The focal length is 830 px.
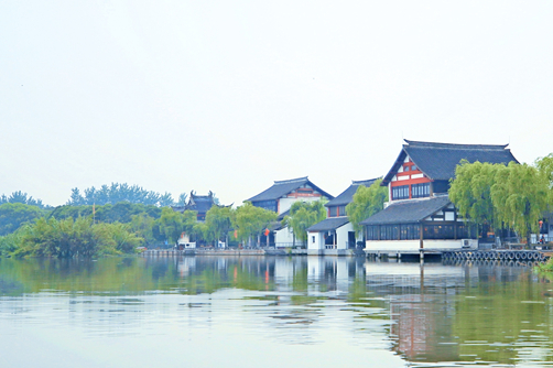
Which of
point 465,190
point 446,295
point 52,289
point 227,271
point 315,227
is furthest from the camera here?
point 315,227

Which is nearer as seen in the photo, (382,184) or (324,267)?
(324,267)

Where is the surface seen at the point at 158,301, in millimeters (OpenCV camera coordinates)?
(-2657, 2642, 19176)

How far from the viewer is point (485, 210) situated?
4952 cm

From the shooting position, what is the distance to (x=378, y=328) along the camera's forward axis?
12.5m

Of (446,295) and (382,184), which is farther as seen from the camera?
(382,184)

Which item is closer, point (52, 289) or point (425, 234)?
point (52, 289)

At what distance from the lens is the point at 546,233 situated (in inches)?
2046

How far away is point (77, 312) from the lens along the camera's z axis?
1646 cm

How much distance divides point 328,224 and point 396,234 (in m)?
14.6

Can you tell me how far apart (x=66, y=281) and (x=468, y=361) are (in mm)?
22795

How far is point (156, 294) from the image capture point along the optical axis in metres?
21.6

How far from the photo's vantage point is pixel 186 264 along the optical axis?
50383 mm

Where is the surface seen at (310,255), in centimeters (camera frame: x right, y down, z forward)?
(291, 605, 7104)

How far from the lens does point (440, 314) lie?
14.3 meters

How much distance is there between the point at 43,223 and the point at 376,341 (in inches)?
2399

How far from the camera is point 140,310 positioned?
16.8m

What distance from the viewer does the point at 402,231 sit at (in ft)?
182

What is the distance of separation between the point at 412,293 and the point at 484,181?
97.8ft

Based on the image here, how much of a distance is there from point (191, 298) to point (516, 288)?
8.67 m

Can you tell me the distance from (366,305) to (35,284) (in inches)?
546

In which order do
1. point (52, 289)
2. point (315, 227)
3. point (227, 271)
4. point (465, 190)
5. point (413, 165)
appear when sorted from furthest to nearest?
point (315, 227), point (413, 165), point (465, 190), point (227, 271), point (52, 289)

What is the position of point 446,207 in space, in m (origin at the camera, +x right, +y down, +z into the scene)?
(11.07, 1.55, 53.32)
